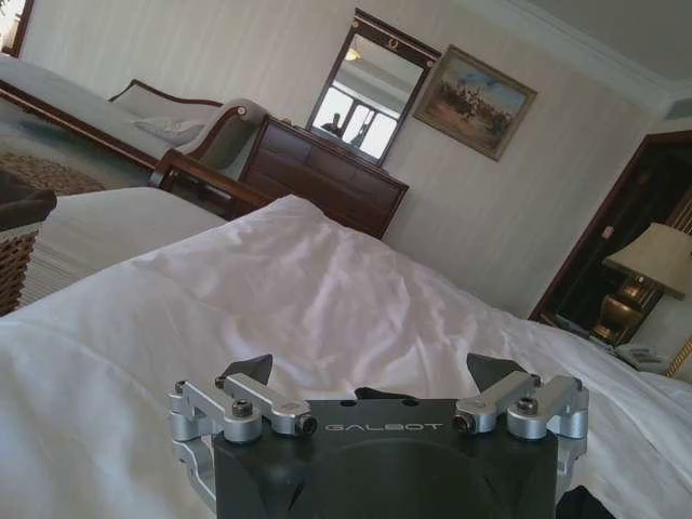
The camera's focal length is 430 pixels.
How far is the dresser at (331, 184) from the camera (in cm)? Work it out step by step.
Actual size ≈ 110.7 cm
Edges: (253, 147), (393, 214)
Apparent size = √((393 − 253)² + (214 − 147)²) = 155 px
Distance = focal length × actual size / apparent size = 430 × 110.7 / 155 = 307.1 cm
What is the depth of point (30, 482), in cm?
23.7
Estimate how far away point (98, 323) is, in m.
0.366
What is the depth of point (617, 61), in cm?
326.5
